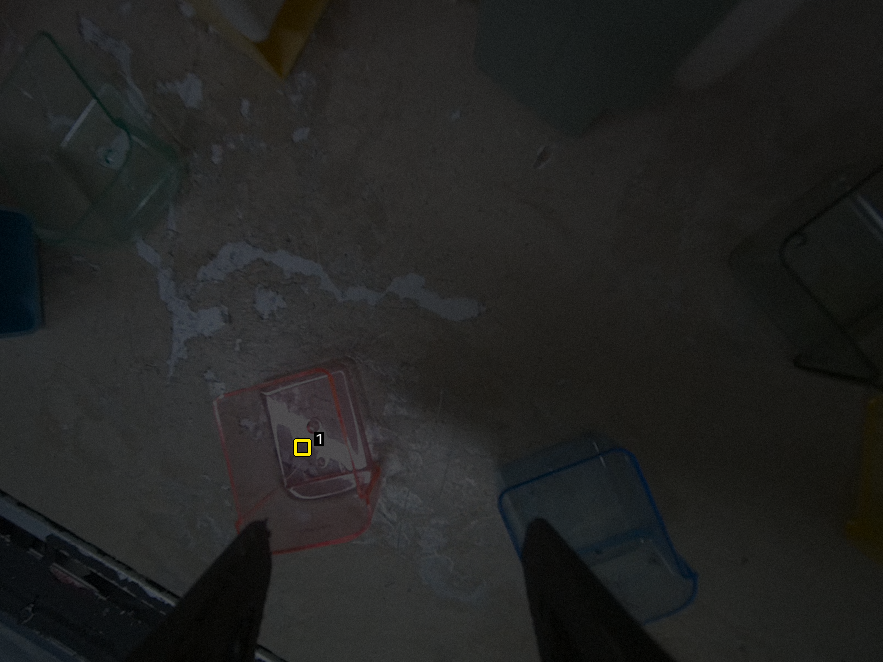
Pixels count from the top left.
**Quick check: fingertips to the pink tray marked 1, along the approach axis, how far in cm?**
Approximately 7.0 cm

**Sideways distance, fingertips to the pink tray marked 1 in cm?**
Left: 4.4 cm

